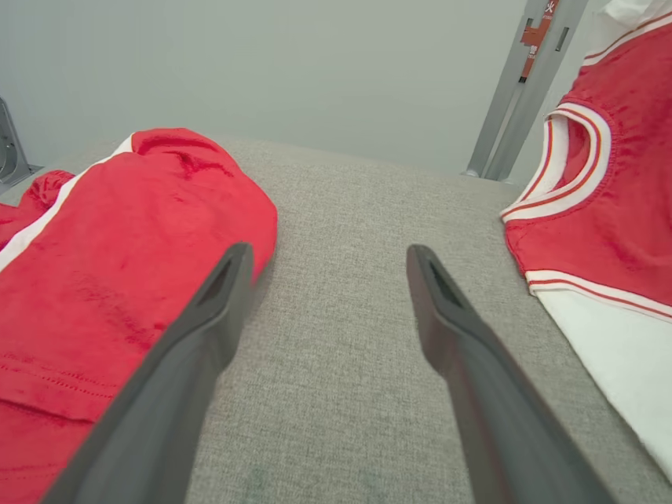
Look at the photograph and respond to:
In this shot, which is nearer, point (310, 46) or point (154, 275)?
point (154, 275)

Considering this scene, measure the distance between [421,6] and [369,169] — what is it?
357 mm

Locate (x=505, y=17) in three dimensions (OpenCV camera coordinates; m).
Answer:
(0.261, -0.362, 0.579)

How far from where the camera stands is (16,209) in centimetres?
25.9

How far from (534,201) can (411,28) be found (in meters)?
0.41

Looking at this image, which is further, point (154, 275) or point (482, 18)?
point (482, 18)

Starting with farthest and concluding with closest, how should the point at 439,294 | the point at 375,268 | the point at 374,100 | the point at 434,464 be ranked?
the point at 374,100 > the point at 375,268 > the point at 434,464 > the point at 439,294

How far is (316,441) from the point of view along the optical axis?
18.1 centimetres

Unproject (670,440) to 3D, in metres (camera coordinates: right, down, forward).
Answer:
(0.173, 0.098, 0.201)

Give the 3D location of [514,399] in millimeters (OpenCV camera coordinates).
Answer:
(30, 25, 66)

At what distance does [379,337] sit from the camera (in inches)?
8.91

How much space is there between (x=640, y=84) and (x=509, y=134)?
37.5 cm

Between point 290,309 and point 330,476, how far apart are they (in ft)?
0.30

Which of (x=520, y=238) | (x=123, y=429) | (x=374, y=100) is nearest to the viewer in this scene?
(x=123, y=429)

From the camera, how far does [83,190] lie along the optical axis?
24.7cm

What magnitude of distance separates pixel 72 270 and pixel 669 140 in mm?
442

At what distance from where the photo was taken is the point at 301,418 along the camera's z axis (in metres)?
0.19

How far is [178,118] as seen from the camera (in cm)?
73.7

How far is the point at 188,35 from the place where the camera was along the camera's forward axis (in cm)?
64.0

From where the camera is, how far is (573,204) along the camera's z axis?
1.060ft

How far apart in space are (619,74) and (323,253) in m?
0.31

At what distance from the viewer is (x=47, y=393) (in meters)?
0.17

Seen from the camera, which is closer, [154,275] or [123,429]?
[123,429]
